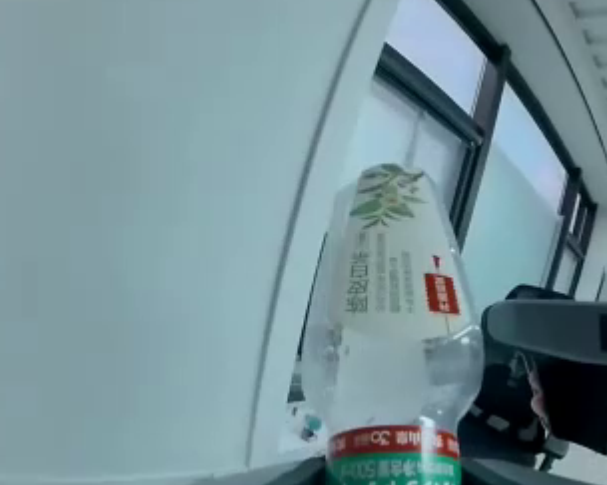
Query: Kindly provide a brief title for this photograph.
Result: Labelled Plastic Bottle Indoors
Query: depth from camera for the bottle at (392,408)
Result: 0.072m
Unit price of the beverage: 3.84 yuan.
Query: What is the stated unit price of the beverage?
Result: The stated unit price of the beverage is 3.84 yuan.
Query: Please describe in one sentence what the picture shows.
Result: The picture shows a clear plastic bottle with a pale label bearing a leaf design and Chinese text, set before a large white surface, with dark-framed windows and a partly visible black and grey object to the right.
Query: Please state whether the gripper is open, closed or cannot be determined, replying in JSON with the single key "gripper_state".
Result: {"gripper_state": "cannot be determined"}
